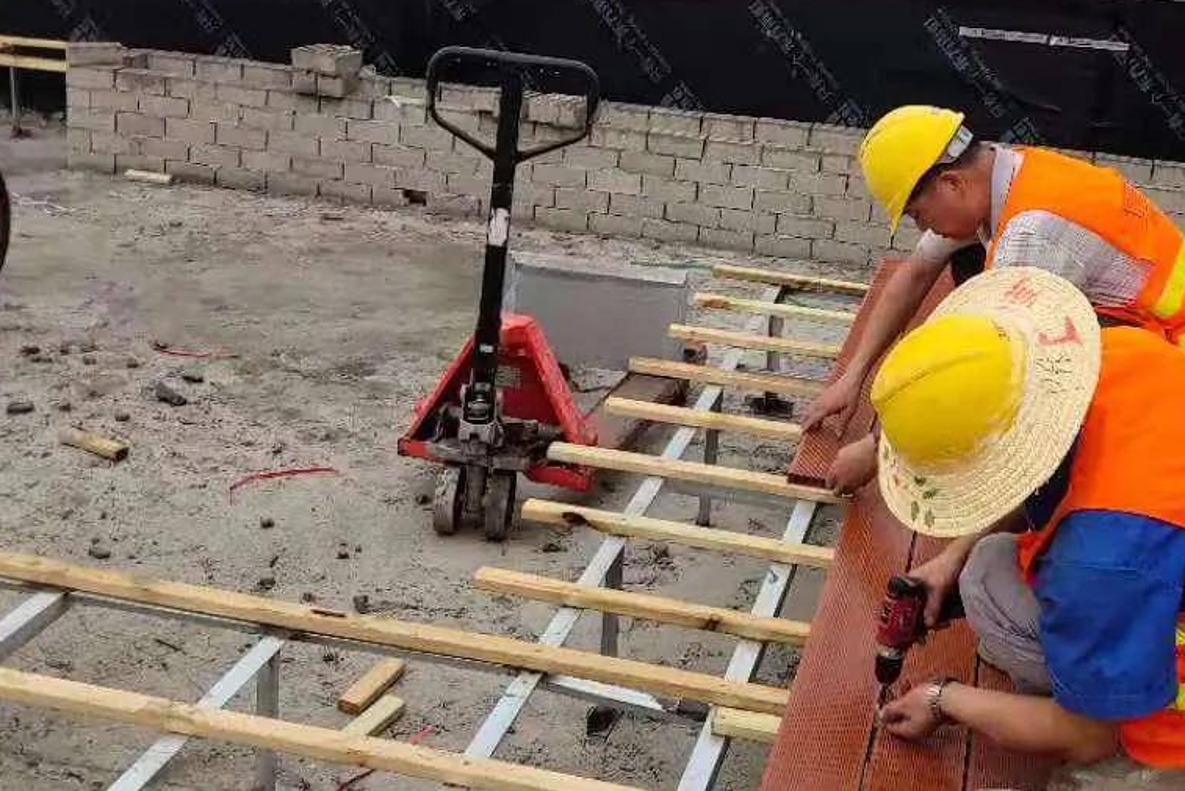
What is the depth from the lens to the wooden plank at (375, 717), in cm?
450.0
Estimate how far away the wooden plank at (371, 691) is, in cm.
460.5
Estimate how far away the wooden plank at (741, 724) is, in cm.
338.5
